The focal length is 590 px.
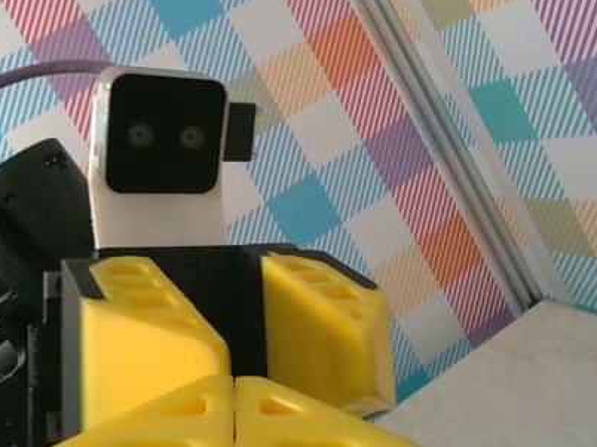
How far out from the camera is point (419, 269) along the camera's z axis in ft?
3.06

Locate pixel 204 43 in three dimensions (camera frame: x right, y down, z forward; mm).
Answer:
(-133, -254, 802)

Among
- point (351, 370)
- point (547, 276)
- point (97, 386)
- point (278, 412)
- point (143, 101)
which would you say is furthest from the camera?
point (547, 276)

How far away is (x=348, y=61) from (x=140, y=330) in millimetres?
801

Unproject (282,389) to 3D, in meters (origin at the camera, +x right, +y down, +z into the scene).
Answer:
(-0.002, 0.024, 0.086)

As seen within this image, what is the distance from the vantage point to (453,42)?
0.79 meters

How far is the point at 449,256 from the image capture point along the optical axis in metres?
0.95

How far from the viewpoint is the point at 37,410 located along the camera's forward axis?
0.610 feet

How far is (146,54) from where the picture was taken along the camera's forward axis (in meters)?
0.78

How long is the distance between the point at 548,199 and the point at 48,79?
689mm

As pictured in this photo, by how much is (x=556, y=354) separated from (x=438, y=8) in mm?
474

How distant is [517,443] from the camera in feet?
2.28

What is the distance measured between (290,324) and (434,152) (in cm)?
78.9

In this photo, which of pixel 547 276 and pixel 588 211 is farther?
pixel 547 276

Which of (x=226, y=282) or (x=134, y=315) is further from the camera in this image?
(x=226, y=282)

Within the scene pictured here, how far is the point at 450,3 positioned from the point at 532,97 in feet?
0.51

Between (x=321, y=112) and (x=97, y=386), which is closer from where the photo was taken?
(x=97, y=386)

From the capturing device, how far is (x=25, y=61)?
730 millimetres

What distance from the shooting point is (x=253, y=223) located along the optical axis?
842 mm

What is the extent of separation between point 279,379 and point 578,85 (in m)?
0.60

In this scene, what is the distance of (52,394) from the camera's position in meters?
0.18

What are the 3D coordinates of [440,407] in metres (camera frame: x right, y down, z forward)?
(0.184, 0.242, 0.814)

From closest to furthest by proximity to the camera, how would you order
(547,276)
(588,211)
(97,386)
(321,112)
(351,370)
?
(97,386) → (351,370) → (588,211) → (321,112) → (547,276)
